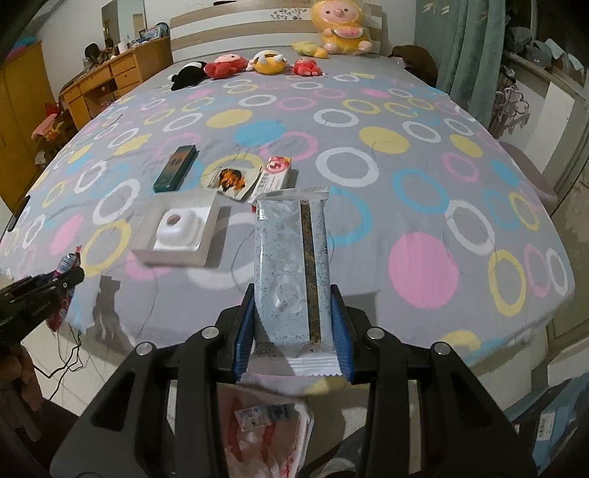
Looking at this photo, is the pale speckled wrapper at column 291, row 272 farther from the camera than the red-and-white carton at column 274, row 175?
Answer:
No.
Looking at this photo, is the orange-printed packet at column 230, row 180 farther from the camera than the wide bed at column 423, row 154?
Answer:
No.
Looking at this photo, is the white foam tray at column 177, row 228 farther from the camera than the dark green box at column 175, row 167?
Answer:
No.
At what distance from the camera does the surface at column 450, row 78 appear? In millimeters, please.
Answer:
813 millimeters.
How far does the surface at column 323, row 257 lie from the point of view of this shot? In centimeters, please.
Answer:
11.6 centimeters.
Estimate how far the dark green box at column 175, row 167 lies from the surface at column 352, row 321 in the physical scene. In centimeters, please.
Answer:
35.8 centimeters.
